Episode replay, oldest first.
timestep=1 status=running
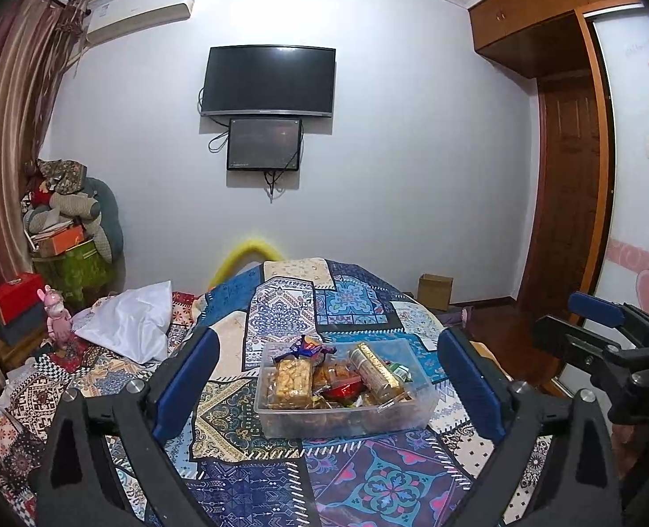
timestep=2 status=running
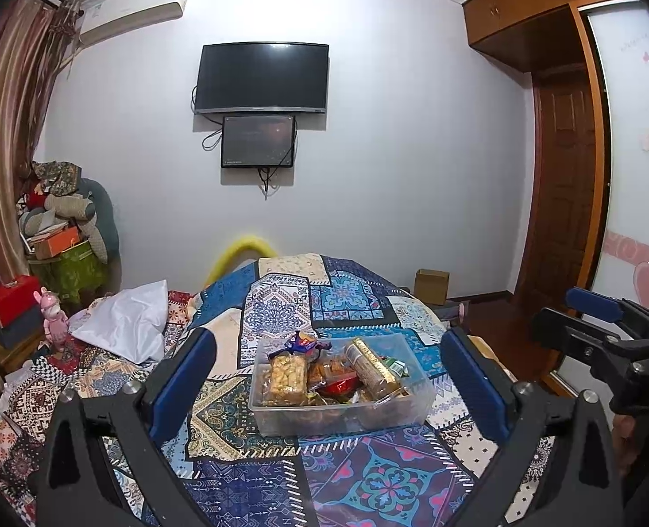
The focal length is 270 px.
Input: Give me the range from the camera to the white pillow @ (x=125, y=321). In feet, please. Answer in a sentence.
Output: Its depth is about 2.5 feet.
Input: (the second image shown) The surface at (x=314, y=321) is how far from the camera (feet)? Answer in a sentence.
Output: Its depth is about 2.2 feet.
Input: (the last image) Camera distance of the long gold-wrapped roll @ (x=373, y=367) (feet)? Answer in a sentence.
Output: I'd estimate 1.1 feet.
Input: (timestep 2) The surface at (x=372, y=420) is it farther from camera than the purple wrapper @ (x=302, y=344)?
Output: no
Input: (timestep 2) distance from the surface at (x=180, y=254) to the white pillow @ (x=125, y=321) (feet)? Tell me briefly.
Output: Estimated: 2.6 feet.
